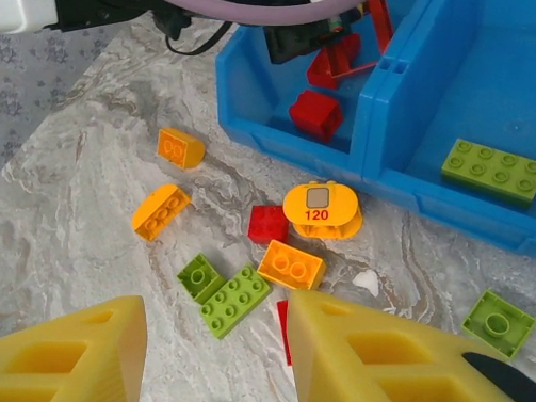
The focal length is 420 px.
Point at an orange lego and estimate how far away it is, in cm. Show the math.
Pixel: (168, 201)
Edges: (136, 232), (180, 188)
Apparent span = √((180 - 136)² + (232 - 188)²) = 62 px
Real span ≈ 6.4 cm
Depth = focal length × real span / apparent span = 420 × 6.4 / 62 = 43.4 cm
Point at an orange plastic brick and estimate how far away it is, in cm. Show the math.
Pixel: (287, 266)
Edges: (264, 257), (321, 280)
Apparent span = √((321 - 264)² + (280 - 257)²) = 61 px
Real span ≈ 5.1 cm
Depth = focal length × real span / apparent span = 420 × 5.1 / 61 = 35.1 cm
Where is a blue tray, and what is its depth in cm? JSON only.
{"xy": [464, 67], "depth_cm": 39.6}
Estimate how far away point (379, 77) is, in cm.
29.8
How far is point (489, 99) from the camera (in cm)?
37.0
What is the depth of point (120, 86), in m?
0.611
